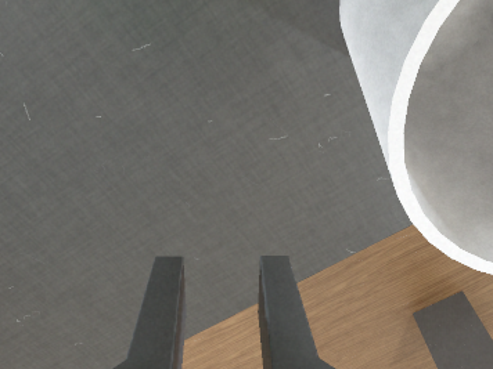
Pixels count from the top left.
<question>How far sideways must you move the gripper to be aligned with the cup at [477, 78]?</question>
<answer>Compared with the fingertips, the cup at [477, 78] sits off to the side by 0.092 meters right.</answer>
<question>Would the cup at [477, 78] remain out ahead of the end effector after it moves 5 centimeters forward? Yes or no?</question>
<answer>Yes.</answer>
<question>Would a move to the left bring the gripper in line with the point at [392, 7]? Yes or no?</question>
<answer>No.</answer>
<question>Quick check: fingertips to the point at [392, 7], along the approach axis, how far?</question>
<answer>In the gripper's forward direction, the gap from the tips to the point at [392, 7] measures 0.024 meters.</answer>
